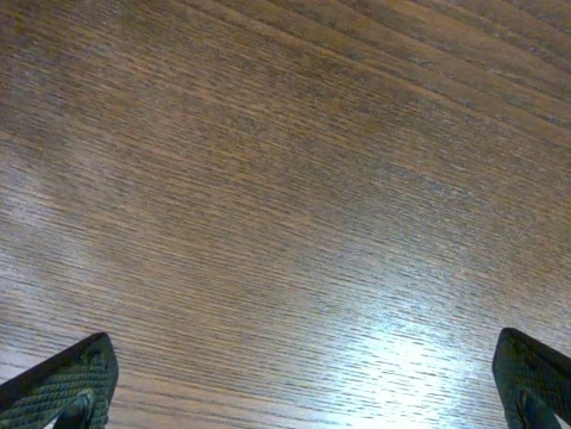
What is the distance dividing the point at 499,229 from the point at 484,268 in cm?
1.6

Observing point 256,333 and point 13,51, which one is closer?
point 13,51

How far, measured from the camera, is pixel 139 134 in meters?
0.13

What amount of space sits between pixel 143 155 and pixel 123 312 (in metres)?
0.06

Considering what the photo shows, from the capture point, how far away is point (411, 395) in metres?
0.17

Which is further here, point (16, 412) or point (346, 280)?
point (346, 280)

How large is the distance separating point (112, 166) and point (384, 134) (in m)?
0.09

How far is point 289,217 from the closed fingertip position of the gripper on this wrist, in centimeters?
5.4

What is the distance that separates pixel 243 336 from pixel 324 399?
0.05 meters

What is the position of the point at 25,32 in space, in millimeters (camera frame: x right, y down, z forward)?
(-78, -55, 120)

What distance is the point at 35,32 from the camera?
12.0 centimetres

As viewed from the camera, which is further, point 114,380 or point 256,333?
point 256,333

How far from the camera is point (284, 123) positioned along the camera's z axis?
0.416 feet

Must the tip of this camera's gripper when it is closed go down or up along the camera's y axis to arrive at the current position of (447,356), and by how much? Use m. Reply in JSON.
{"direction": "down", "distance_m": 0.026}

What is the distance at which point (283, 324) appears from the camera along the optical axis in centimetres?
15.4

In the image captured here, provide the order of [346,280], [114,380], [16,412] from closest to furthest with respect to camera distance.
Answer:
1. [16,412]
2. [114,380]
3. [346,280]

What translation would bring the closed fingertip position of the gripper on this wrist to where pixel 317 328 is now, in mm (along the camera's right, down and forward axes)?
(8, 11, 59)

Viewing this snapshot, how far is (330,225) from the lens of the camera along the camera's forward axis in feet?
0.46

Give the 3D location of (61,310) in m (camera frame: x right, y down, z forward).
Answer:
(-0.086, 0.037, 0.153)

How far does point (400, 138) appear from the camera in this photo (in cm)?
12.8

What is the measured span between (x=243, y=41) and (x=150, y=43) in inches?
1.11

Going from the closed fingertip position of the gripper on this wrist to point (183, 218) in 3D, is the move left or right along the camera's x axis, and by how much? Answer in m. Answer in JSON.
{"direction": "left", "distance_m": 0.041}

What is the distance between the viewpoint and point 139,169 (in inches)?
5.26

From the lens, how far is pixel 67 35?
0.12m

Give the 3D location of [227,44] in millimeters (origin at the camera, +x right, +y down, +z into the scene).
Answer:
(-17, -52, 119)

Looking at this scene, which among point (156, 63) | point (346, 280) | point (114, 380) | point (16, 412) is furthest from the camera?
point (346, 280)

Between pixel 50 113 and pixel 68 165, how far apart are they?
17mm
